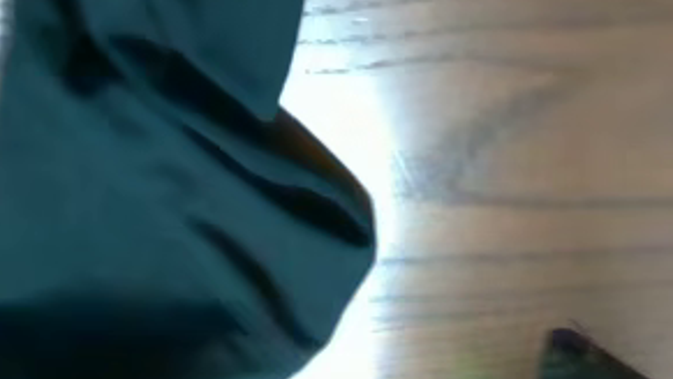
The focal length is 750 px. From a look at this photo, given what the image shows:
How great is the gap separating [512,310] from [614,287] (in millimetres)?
37

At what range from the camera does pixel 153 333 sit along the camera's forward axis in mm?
255

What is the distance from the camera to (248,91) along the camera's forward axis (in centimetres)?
22.0

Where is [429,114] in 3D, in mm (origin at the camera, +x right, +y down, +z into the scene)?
(29, -24, 243)

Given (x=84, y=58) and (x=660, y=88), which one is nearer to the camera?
(x=84, y=58)

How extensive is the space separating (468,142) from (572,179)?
4.0cm

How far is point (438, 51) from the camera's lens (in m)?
0.230

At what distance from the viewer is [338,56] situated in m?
0.228

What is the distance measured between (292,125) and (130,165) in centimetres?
5.3

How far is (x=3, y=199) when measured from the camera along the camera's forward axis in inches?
9.16

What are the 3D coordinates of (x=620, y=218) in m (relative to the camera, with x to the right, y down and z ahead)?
(0.097, 0.009, 0.274)

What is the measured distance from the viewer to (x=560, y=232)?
275mm

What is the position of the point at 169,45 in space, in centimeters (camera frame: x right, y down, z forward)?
(-4.8, -4.1, 20.9)

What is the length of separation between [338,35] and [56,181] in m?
0.099

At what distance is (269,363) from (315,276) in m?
0.035

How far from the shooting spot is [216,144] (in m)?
0.228

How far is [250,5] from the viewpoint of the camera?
0.666 feet

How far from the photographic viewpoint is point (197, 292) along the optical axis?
0.833ft

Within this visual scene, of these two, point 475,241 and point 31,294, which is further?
point 475,241

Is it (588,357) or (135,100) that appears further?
(135,100)

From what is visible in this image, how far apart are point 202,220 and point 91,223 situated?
0.119 feet

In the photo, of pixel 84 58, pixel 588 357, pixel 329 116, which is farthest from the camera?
pixel 329 116

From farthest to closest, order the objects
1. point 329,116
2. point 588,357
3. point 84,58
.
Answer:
point 329,116 → point 84,58 → point 588,357
